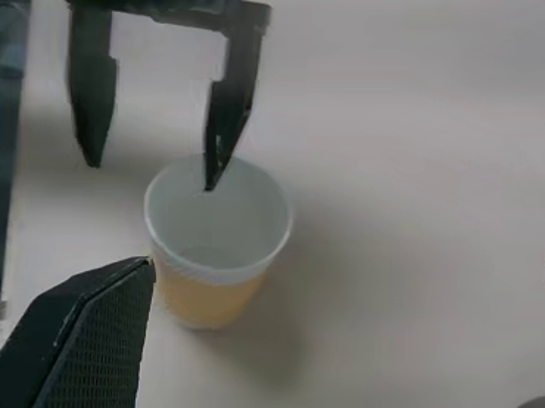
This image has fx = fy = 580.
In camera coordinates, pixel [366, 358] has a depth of 0.354 m.
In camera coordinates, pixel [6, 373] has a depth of 0.066 m.
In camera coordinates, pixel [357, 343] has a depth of 0.358 m.
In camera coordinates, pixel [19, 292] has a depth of 0.342 m.
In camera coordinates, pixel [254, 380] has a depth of 0.332 m.
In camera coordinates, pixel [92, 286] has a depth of 0.083 m.
